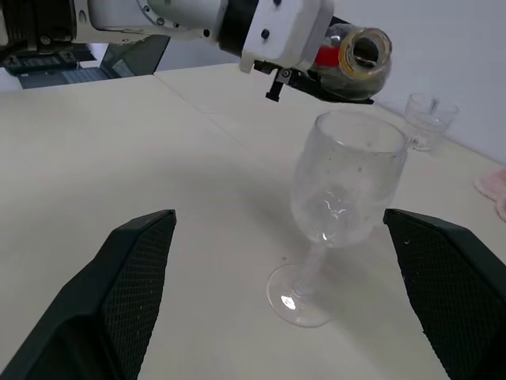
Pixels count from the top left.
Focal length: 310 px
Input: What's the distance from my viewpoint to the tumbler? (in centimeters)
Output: 55.9 cm, roughly.
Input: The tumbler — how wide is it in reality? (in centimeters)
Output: 8.1 cm or so.
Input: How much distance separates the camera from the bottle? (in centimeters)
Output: Its depth is about 20.4 cm.
